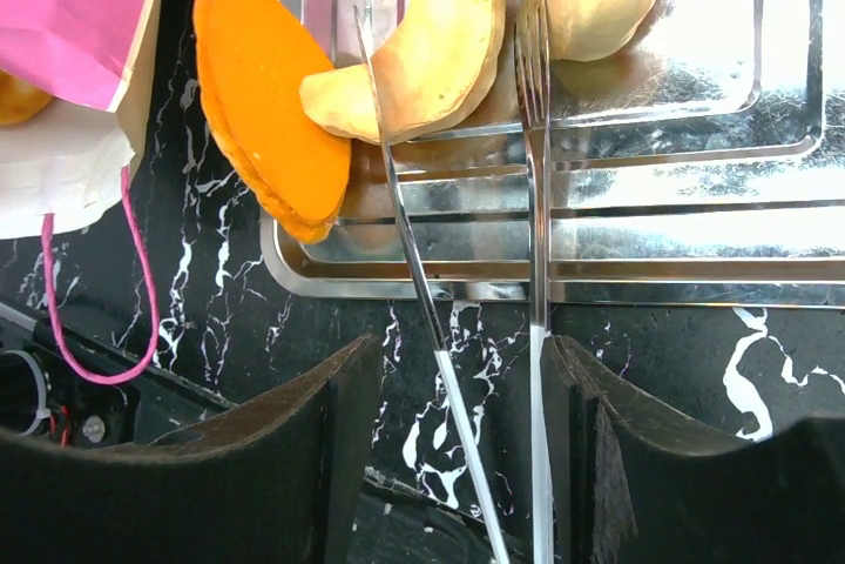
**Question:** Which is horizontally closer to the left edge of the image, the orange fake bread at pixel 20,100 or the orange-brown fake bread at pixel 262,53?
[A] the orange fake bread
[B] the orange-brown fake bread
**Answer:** [A]

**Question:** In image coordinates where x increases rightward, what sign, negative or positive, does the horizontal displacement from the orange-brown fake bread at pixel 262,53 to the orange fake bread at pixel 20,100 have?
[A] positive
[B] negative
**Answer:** [B]

